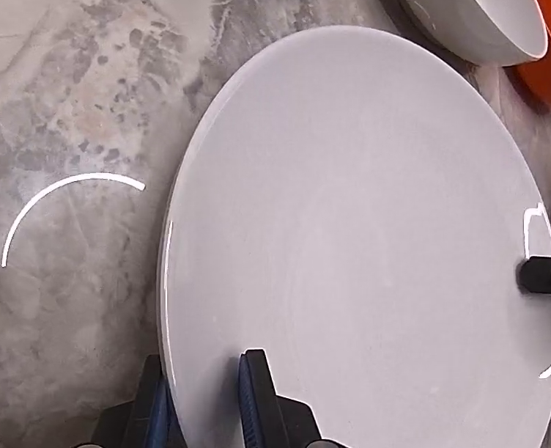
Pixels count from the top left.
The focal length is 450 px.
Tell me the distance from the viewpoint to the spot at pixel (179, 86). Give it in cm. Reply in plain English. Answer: I'd estimate 15.2 cm.
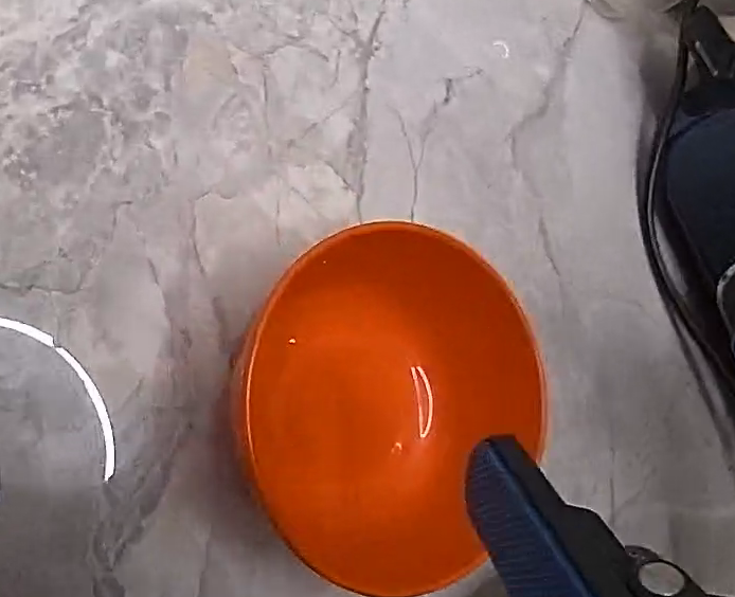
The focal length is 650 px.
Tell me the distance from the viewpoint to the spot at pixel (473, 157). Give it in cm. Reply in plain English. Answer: I'd estimate 29.6 cm.
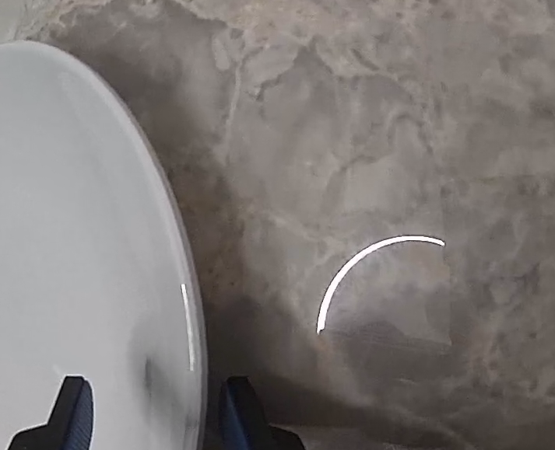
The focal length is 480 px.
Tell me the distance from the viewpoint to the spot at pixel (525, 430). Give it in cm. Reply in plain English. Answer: I'd estimate 9.8 cm.
